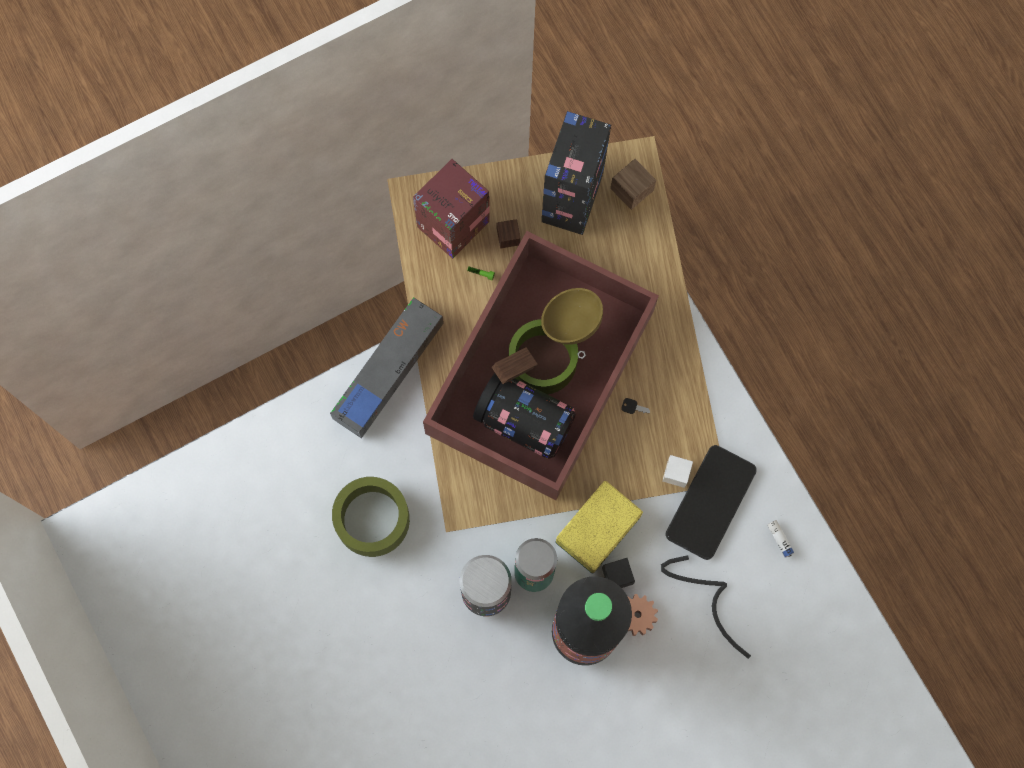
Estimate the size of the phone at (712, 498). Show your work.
True span ≈ 14.5 cm
Edges: (686, 549), (735, 455)
Span in the image = √((735 - 686)² + (549 - 455)²) = 106 px
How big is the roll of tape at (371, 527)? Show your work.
True span ≈ 10.5 cm
Edges: (371, 477), (371, 556)
Span in the image = 556 - 477 = 79 px
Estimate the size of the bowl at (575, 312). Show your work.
True span ≈ 8.4 cm
Edges: (550, 338), (594, 294)
Span in the image = √((594 - 550)² + (338 - 294)²) = 62 px
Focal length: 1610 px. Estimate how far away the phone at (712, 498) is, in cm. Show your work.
Distance = focal length · true span / span in the image = 1610 · 14.5 / 106 = 220.2 cm
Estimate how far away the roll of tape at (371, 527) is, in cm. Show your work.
Distance = focal length · true span / span in the image = 1610 · 10.5 / 79 = 214.0 cm
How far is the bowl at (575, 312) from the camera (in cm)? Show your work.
Distance = focal length · true span / span in the image = 1610 · 8.4 / 62 = 218.1 cm
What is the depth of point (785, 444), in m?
3.04
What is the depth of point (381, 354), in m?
2.19
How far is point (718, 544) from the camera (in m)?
2.16
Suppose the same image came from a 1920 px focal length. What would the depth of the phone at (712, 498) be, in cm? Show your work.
Distance = focal length · true span / span in the image = 1920 · 14.5 / 106 = 262.6 cm
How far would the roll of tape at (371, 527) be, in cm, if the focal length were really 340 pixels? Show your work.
Distance = focal length · true span / span in the image = 340 · 10.5 / 79 = 45.2 cm
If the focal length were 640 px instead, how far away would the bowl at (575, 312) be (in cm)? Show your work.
Distance = focal length · true span / span in the image = 640 · 8.4 / 62 = 86.7 cm
